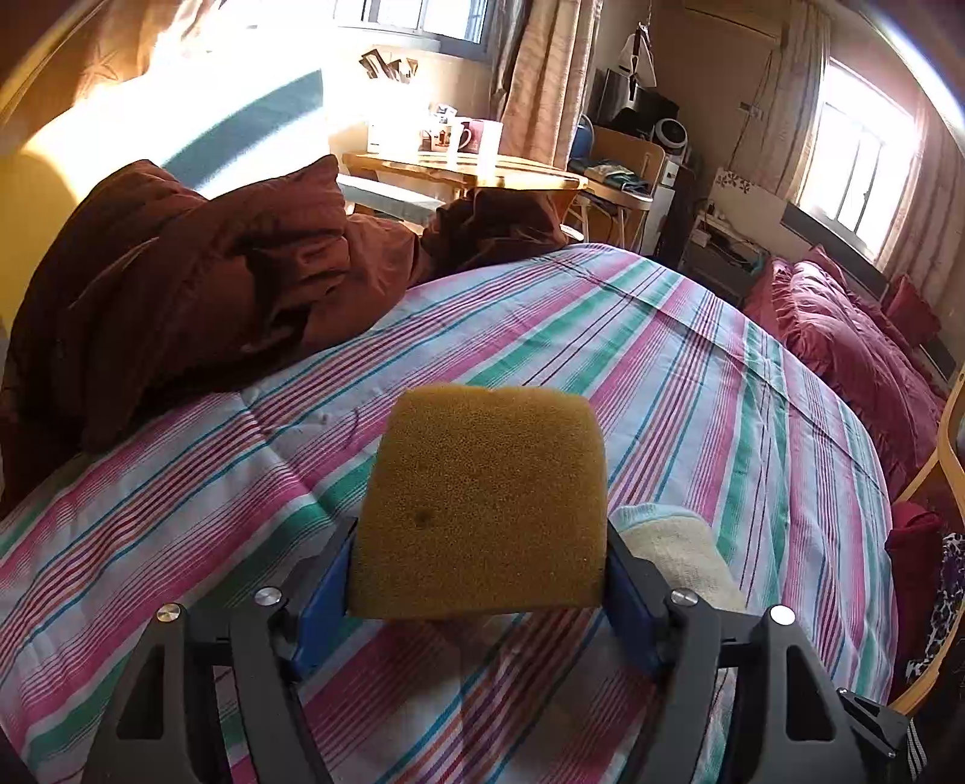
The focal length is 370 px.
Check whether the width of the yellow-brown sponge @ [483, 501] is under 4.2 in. yes
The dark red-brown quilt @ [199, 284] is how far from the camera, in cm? 13.3 cm
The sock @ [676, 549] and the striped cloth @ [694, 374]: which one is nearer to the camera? the sock
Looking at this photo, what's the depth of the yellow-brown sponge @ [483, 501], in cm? 10.1 cm
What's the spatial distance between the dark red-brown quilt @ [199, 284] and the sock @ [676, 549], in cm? 24.3 cm
